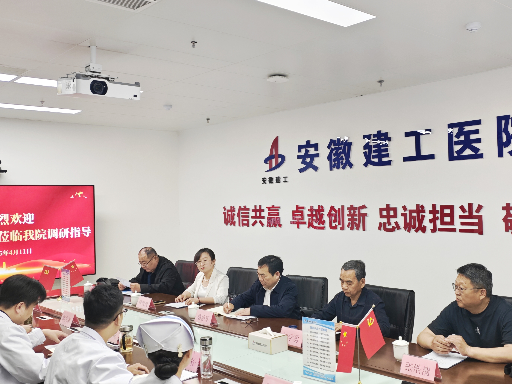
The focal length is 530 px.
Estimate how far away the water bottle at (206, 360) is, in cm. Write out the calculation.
Opposite edges: (206, 335), (206, 379)
Physical span ≈ 23.8 cm
Span in pixels = 379 − 335 = 44 px
Distance from the camera = focal length × physical span ÷ span in pixels = 530 × 23.8 ÷ 44 = 286.7 cm
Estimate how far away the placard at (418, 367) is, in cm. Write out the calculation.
Opposite edges: (400, 367), (441, 376)
Physical span ≈ 22.0 cm
Span in pixels = √((441 − 400)² + (376 − 367)²) = 42 px
Distance from the camera = focal length × physical span ÷ span in pixels = 530 × 22.0 ÷ 42 = 277.6 cm
